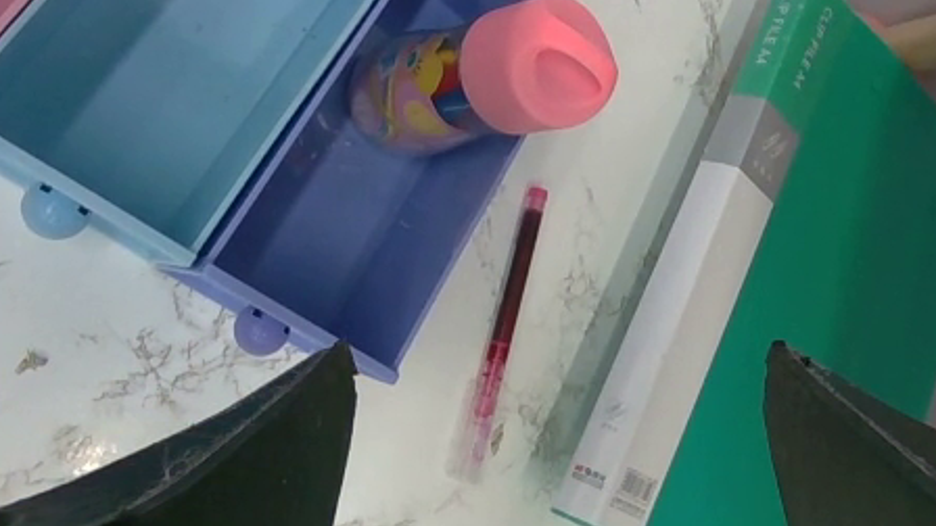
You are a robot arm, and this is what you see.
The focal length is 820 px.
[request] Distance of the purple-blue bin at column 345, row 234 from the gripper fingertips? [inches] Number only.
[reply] 8.5
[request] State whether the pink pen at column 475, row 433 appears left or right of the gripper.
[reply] left
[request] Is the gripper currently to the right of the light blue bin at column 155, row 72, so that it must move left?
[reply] Yes
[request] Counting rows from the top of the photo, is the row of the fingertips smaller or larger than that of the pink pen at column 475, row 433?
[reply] Smaller
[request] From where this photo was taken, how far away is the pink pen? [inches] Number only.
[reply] 14.9
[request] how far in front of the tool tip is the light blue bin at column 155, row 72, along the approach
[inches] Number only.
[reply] 6.6
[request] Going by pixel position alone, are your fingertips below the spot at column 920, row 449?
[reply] No
